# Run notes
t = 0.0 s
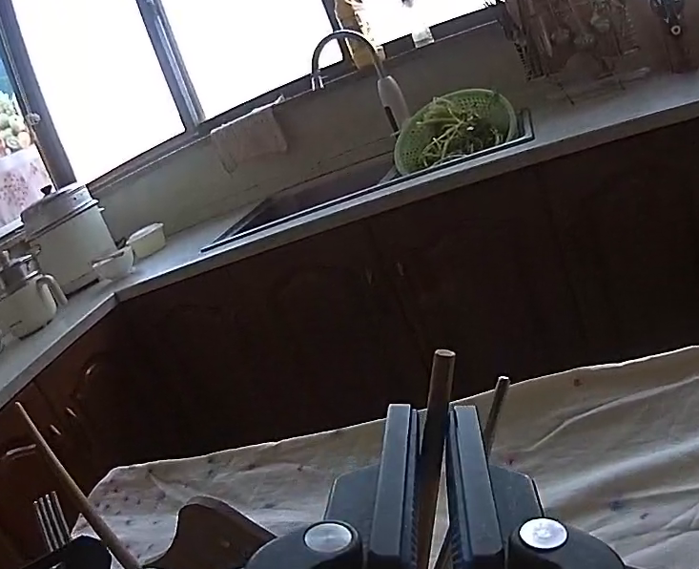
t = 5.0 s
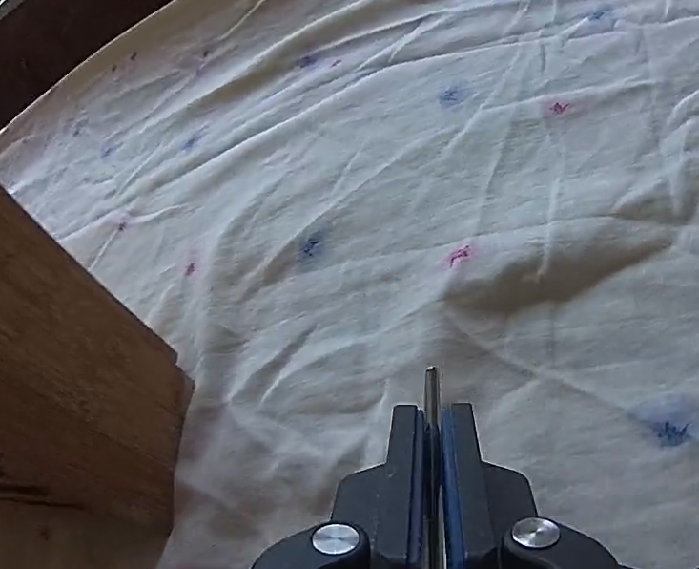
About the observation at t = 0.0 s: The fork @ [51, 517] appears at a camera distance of twenty-one centimetres.
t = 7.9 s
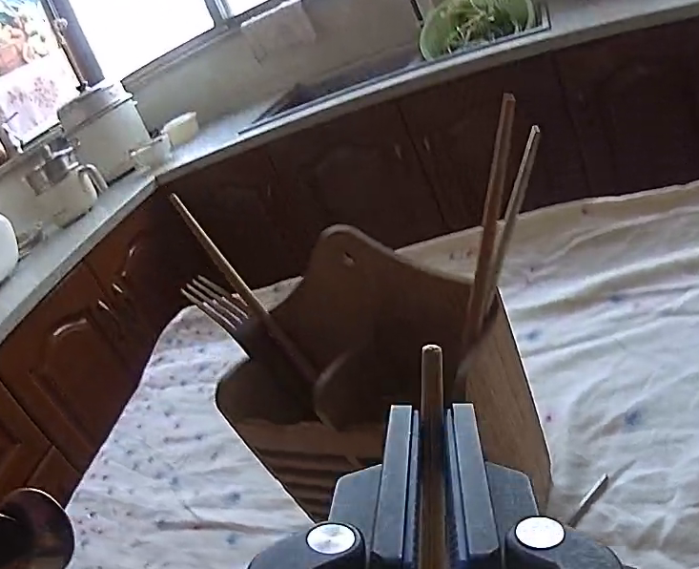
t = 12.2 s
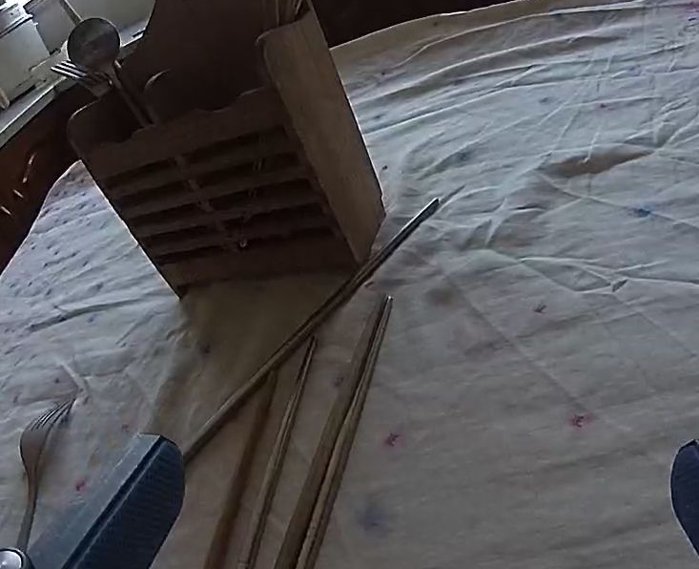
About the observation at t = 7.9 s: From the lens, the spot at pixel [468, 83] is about one hundred seventeen centimetres away.
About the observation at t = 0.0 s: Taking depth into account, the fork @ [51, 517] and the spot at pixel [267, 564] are nineteen centimetres apart.
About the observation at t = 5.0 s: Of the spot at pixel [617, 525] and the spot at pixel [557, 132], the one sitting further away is the spot at pixel [557, 132].
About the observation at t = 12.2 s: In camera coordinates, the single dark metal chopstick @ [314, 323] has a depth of thirty-one centimetres.
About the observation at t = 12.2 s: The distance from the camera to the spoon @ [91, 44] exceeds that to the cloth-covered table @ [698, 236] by eight centimetres.
